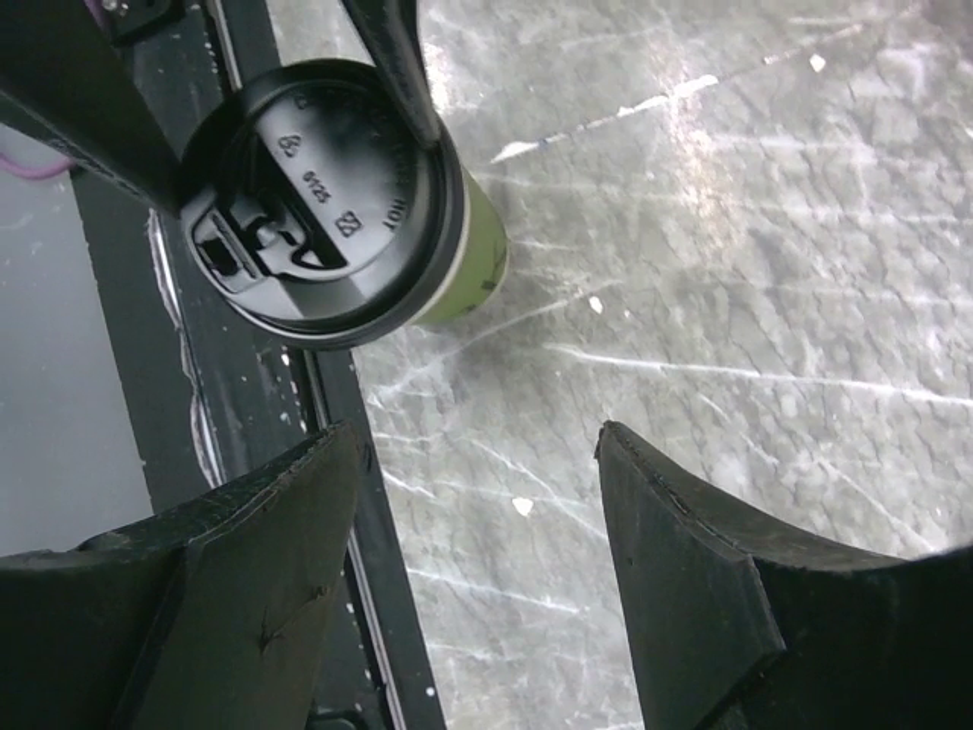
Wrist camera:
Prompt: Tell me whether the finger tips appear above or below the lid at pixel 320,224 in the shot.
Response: Below.

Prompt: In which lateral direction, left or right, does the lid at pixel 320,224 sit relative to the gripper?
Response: Left.

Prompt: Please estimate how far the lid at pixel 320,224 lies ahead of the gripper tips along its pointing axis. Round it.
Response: 0.06 metres.

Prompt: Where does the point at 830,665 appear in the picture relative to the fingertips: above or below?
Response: Below.

